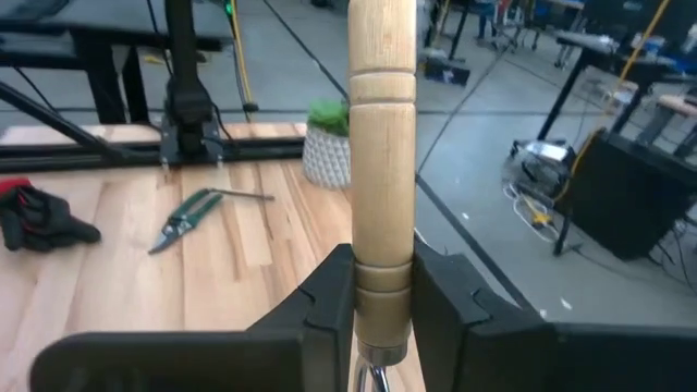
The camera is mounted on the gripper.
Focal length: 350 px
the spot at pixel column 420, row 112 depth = 3535 mm
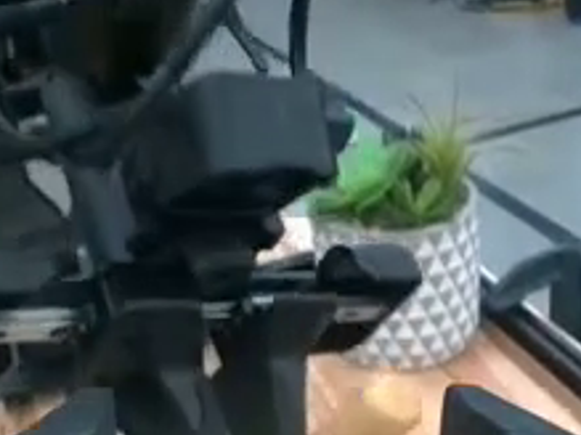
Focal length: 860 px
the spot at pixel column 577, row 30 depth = 4347 mm
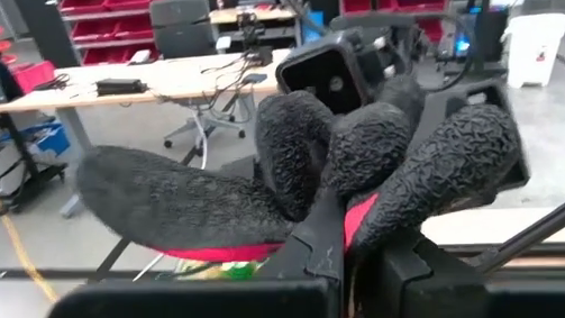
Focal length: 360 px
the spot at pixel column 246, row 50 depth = 2241 mm
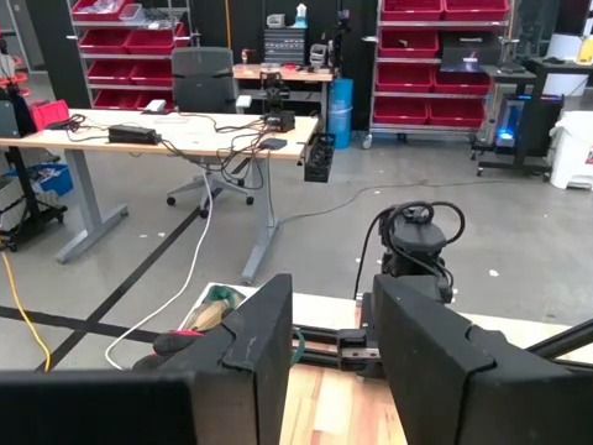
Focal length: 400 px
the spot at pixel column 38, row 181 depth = 2945 mm
